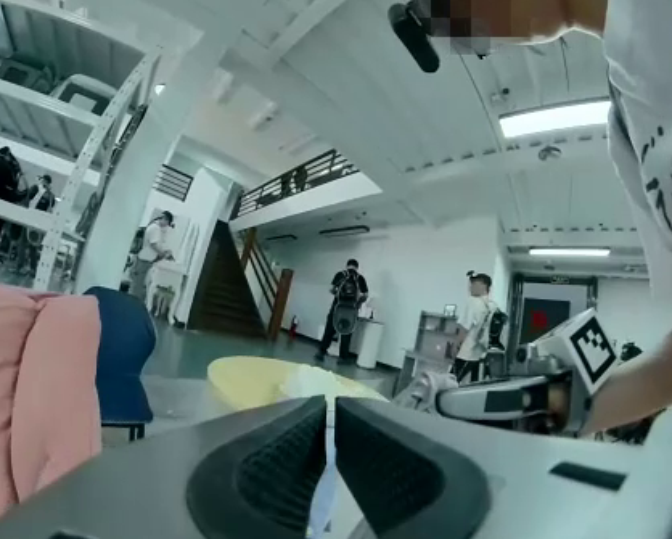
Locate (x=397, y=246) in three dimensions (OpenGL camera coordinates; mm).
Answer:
(1088, 399, -4207)

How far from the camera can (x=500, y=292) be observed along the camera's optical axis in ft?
11.704

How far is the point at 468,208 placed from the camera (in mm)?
3347

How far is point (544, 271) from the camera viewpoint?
4.372 meters

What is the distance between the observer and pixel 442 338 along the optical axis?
10.590 feet

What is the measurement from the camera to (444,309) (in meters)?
3.367

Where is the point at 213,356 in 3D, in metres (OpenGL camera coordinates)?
(-1.236, -0.872, -2.195)

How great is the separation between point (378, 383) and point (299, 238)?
13.440ft

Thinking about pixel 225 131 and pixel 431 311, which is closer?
pixel 431 311

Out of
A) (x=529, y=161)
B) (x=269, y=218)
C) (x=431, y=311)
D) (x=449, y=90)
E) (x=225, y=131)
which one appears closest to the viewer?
(x=449, y=90)

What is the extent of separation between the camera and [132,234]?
115.0cm

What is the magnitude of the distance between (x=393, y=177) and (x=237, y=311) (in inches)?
131.04

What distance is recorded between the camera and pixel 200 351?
7.253 ft

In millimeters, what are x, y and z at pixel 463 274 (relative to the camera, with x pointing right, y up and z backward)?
(1871, -62, -3342)

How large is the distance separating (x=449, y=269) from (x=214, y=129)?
24.318 ft

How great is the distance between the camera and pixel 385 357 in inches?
146.30

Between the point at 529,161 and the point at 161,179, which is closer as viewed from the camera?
the point at 529,161

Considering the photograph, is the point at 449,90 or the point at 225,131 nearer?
the point at 449,90

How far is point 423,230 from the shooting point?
396.6 cm

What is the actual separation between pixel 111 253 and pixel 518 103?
308.1 cm

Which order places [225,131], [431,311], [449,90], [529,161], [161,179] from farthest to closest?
[225,131]
[161,179]
[431,311]
[529,161]
[449,90]

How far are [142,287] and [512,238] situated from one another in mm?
6024

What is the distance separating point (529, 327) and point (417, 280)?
5064mm
